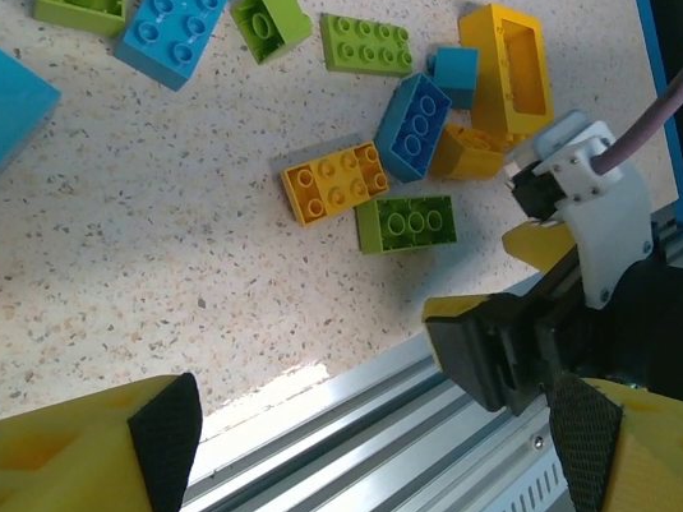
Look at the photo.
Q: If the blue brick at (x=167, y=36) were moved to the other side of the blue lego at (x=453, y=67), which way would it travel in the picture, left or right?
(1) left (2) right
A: (2)
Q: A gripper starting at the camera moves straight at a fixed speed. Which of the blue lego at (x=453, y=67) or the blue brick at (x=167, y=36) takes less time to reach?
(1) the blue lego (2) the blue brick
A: (2)
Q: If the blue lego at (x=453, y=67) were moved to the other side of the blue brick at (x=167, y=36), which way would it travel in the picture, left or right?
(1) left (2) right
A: (1)
